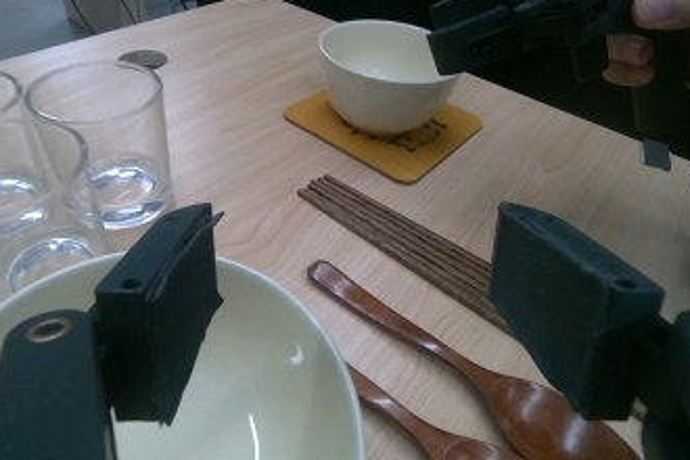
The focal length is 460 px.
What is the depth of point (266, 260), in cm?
28.4
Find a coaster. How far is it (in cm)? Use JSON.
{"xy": [404, 155], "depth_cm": 37.3}
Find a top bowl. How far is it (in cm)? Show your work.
Pixel: (389, 90)
Endpoints: (327, 78), (454, 78)
Apparent size = 454 - 327 = 127 px
Real size ~ 9.6 cm
Distance from the camera = focal length * real size / apparent size = 460 * 9.6 / 127 = 34.8 cm
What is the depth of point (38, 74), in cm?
43.0
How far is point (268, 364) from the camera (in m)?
0.173
